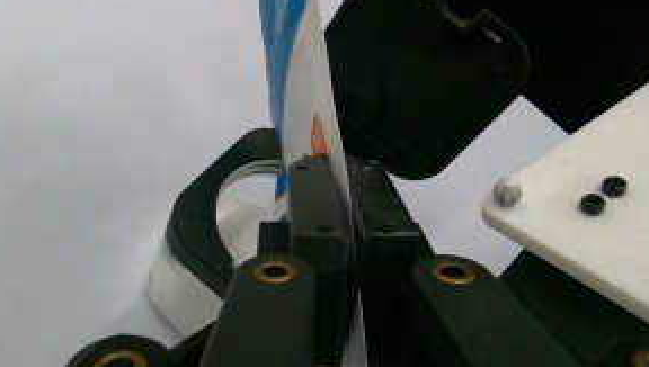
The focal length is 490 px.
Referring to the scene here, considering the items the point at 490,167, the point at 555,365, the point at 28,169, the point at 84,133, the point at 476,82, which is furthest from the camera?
the point at 490,167

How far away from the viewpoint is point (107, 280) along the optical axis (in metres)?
0.226

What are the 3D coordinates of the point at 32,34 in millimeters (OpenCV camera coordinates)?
(-175, -89, 279)

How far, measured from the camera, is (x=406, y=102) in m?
0.200

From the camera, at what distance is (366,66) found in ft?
0.655

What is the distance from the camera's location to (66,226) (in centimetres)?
23.1

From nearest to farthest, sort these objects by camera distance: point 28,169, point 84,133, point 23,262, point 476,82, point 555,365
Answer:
point 555,365 < point 476,82 < point 23,262 < point 28,169 < point 84,133

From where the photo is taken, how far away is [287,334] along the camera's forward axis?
0.062 m

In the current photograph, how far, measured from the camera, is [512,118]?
0.446 metres

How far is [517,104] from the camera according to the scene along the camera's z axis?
461 mm

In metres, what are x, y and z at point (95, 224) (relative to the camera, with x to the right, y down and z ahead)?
(-0.115, 0.020, 0.237)

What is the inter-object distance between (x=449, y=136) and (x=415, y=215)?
0.467ft

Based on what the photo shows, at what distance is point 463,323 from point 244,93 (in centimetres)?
28.4

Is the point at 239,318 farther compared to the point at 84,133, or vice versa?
the point at 84,133

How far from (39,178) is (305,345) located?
228mm

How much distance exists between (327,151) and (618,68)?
2.243 ft

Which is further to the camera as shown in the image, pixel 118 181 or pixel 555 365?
pixel 118 181

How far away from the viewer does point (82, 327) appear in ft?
0.692

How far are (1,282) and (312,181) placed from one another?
179mm

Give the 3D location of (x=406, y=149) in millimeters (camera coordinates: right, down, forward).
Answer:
(34, -14, 209)

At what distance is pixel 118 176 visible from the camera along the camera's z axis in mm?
256

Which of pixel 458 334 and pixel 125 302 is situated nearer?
pixel 458 334

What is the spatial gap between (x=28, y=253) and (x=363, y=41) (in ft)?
0.586
